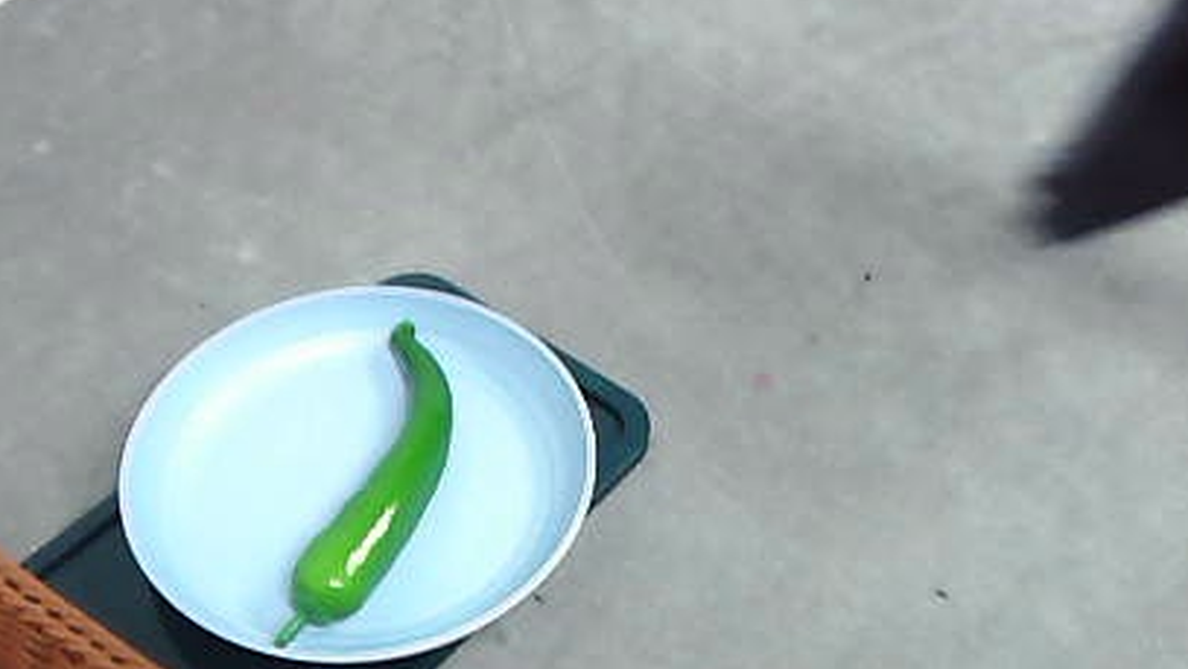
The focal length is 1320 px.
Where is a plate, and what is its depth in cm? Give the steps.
Location: (272, 419)
Opposite edges: (121, 474), (591, 474)
Apparent size = 591 - 121 = 470 px
Actual size ≈ 19.8 cm
Distance from the camera = focal length · actual size / apparent size = 1320 · 19.8 / 470 = 55.6 cm
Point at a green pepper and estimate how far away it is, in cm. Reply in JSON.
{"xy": [351, 556], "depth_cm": 53.0}
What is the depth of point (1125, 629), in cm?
53.0
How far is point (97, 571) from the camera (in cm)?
55.2
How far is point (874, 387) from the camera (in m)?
0.607
